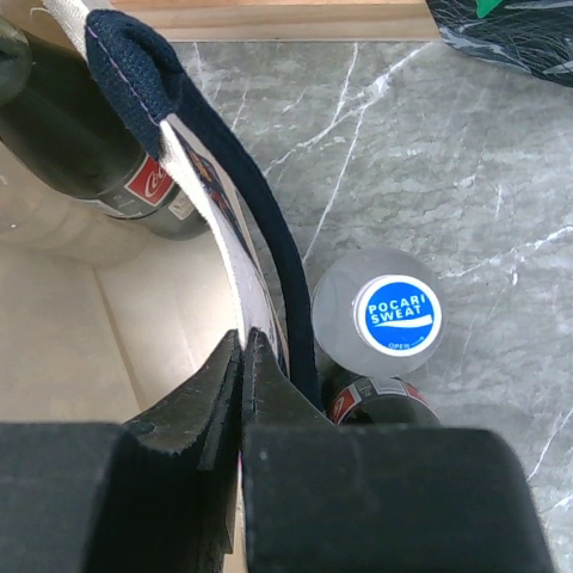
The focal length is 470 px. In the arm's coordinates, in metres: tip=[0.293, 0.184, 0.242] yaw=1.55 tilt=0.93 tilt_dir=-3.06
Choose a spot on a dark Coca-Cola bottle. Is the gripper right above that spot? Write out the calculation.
Dark Coca-Cola bottle: pixel (34, 90)
Spot straight below the gripper: (295, 320)
Error right in the image ≈ -0.073 m
Error up in the image ≈ 0.085 m
Image right, in the arm's axes = (cos(yaw), sin(yaw)) = (cos(1.55), sin(1.55)) = (0.021, 1.000)
Image up, in the arm's axes = (-sin(yaw), cos(yaw)) = (-1.000, 0.021)
Move = error right × image right + error up × image up = -0.073 × (0.021, 1.000) + 0.085 × (-1.000, 0.021) = (-0.087, -0.071) m
New position = tip + move = (0.293, 0.184) + (-0.087, -0.071) = (0.206, 0.113) m
Distance to move = √((-0.087)² + (-0.071)²) = 0.112 m
Lined up (within 0.02 m)? 0.112 ≥ 0.02, so no
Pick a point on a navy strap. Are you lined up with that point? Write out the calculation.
Navy strap: pixel (137, 71)
Spot straight below the gripper: (295, 320)
Error right in the image ≈ -0.025 m
Error up in the image ≈ 0.075 m
Image right, in the arm's axes = (cos(yaw), sin(yaw)) = (cos(1.55), sin(1.55)) = (0.021, 1.000)
Image up, in the arm's axes = (-sin(yaw), cos(yaw)) = (-1.000, 0.021)
Move = error right × image right + error up × image up = -0.025 × (0.021, 1.000) + 0.075 × (-1.000, 0.021) = (-0.076, -0.023) m
New position = tip + move = (0.293, 0.184) + (-0.076, -0.023) = (0.217, 0.161) m
Distance to move = √((-0.076)² + (-0.023)²) = 0.079 m
Lined up (within 0.02 m)? 0.079 ≥ 0.02, so no
